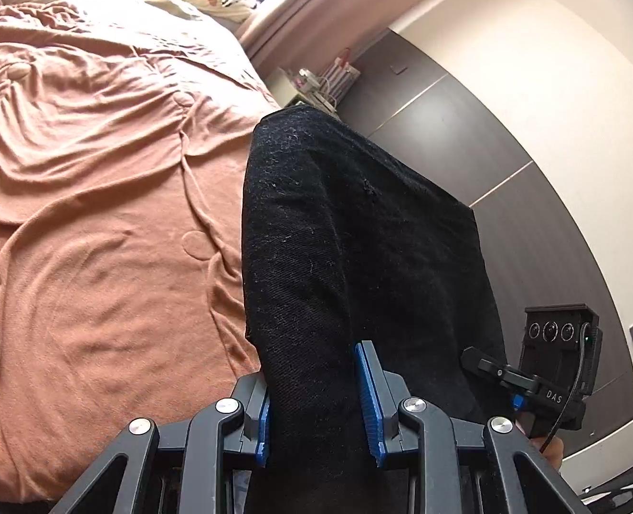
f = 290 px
1. Distance, the spot at pixel <259, 310> to the spot at pixel <344, 31>? (in meters)
I'd say 1.950 meters.
2. Distance, the black pants at <352, 236> to the rumpled terracotta bedspread at <75, 209>? (in meters)
I'd say 0.309 meters.
3. Distance, the spot at pixel <339, 369> to the spot at pixel <441, 143>? (in meters)
I'd say 1.547 meters.
4. Distance, the spot at pixel <155, 233> to the spot at pixel <78, 228>? (in meters)
I'd say 0.101 meters.
5. Of the black pants at <352, 236> and the rumpled terracotta bedspread at <75, 209>, which has the smaller depth?
Closer: the black pants
